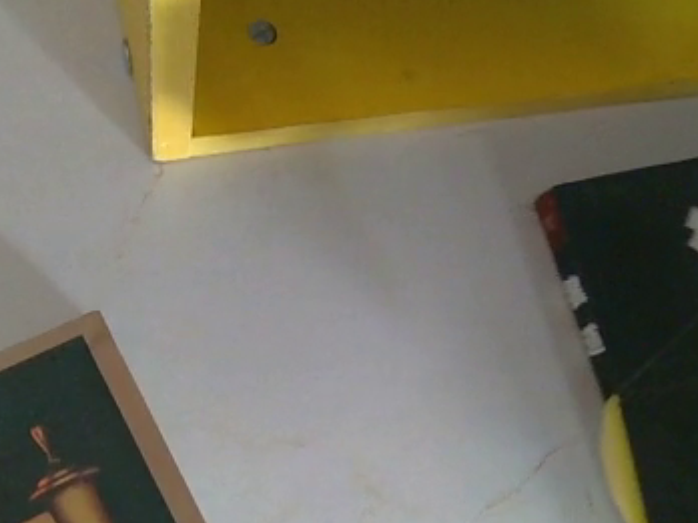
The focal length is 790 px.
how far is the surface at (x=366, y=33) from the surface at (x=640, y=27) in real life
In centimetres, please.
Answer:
11.6 centimetres
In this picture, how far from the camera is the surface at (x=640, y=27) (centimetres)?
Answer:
31.4 centimetres
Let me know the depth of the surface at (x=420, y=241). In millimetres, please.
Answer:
270 millimetres
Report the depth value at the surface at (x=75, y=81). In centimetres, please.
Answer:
26.4 centimetres
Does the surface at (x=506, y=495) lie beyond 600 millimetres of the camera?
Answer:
Nope
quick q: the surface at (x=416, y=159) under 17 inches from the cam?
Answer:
Yep
